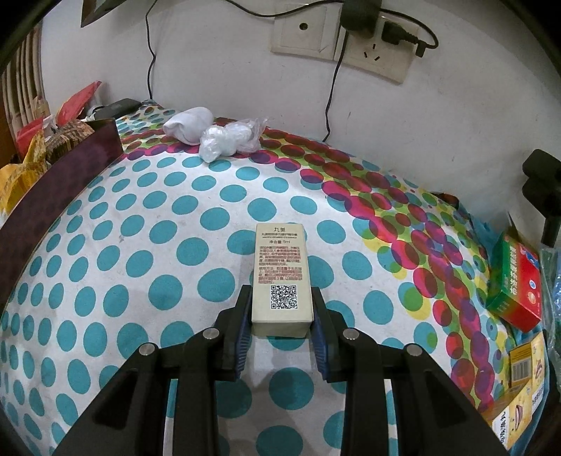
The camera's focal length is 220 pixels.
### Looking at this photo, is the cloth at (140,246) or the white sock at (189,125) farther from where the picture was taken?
The white sock.

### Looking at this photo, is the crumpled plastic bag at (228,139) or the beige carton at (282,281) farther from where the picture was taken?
The crumpled plastic bag.

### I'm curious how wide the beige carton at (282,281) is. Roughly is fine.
Roughly 1 inch.

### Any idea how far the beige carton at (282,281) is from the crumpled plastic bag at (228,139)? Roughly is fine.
Roughly 7 inches.

